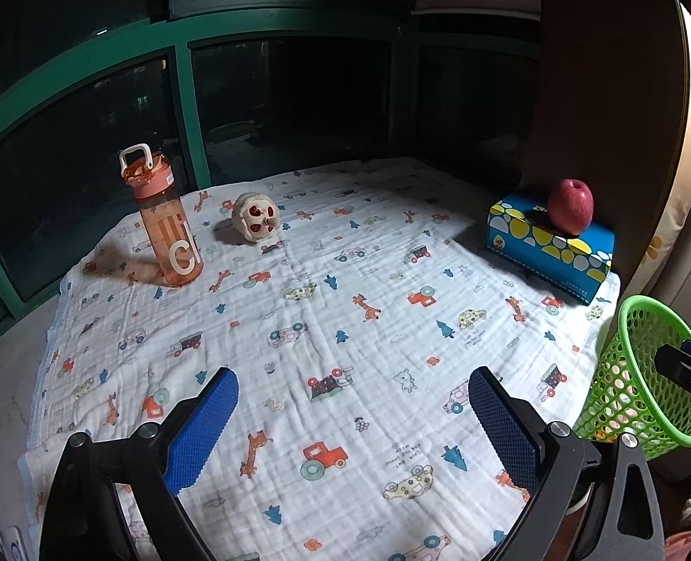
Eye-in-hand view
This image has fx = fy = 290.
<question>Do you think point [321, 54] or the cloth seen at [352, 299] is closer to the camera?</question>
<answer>the cloth seen at [352, 299]</answer>
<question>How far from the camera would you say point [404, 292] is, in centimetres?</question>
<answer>approximately 39.8 centimetres</answer>
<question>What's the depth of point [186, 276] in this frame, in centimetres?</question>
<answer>approximately 41.8 centimetres</answer>
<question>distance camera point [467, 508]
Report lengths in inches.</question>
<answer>approximately 6.9 inches</answer>
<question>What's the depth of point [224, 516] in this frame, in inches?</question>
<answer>approximately 7.0 inches</answer>
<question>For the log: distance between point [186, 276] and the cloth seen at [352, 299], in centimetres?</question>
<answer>approximately 27.0 centimetres</answer>
